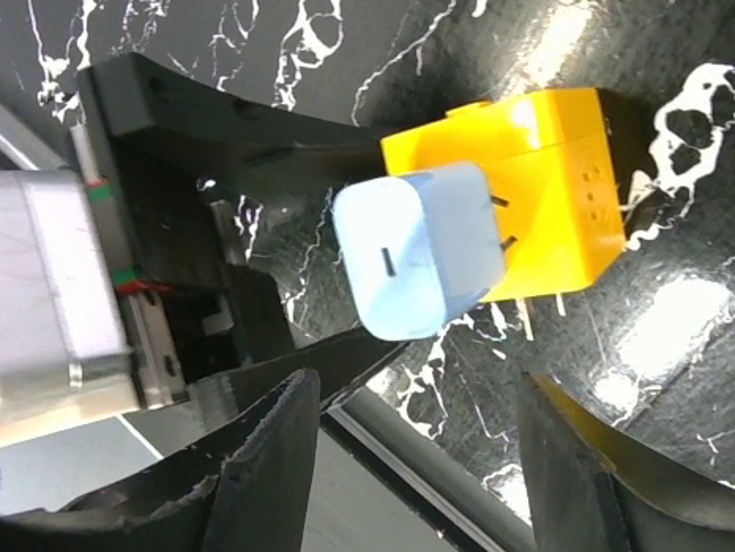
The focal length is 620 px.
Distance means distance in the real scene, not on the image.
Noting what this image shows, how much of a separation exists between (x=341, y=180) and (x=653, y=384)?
0.478 feet

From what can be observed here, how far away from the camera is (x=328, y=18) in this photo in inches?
10.59

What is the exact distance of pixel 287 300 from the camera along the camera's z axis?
0.327 metres

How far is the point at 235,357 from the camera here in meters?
0.205

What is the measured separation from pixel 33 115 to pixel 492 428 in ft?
1.111

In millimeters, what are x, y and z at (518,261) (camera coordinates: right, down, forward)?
(45, -4, 180)

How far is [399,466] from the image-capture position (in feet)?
1.049

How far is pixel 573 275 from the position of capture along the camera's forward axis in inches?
6.80

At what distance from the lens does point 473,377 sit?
0.275m

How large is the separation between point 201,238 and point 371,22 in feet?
0.401

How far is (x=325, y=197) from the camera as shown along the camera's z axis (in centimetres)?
29.5

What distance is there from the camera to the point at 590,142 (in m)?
0.195

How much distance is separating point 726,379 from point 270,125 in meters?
0.184

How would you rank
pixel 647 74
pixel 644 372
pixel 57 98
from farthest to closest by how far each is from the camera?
pixel 57 98 > pixel 644 372 > pixel 647 74

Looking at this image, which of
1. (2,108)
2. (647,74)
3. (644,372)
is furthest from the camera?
(2,108)

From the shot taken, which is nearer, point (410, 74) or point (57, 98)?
point (410, 74)

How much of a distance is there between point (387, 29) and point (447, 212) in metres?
0.129

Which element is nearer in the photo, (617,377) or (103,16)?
(617,377)

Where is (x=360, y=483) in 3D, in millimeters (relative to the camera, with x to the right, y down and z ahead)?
(-4, 112, 331)

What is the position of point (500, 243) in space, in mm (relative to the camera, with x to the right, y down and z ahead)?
(39, -9, 180)

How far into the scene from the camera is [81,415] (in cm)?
16.0

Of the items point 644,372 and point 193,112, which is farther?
point 644,372

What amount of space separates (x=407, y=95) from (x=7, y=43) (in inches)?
11.14
